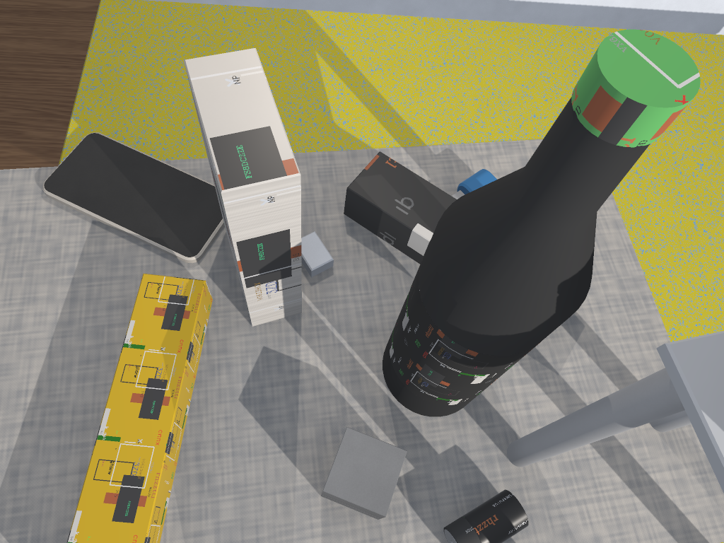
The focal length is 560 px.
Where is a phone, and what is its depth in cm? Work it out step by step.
Pixel: (138, 196)
Endpoints: (64, 159), (218, 232)
Span in pixels = √((218 − 64)² + (232 − 159)²) = 170 px
Actual span ≈ 14.7 cm
Distance from the camera = focal length × actual span / span in pixels = 560 × 14.7 / 170 = 48.4 cm
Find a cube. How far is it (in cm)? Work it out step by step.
Pixel: (364, 474)
Endpoints: (352, 508), (378, 440)
Span in pixels = √((378 − 352)² + (508 − 440)²) = 73 px
Actual span ≈ 4.3 cm
Distance from the camera = focal length × actual span / span in pixels = 560 × 4.3 / 73 = 33.0 cm
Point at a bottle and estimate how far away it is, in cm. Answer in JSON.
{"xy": [532, 231], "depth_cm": 21.3}
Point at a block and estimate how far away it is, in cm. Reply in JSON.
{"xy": [314, 254], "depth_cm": 44.6}
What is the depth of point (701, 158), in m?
0.547
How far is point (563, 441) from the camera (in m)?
0.322
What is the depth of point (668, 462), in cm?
41.4
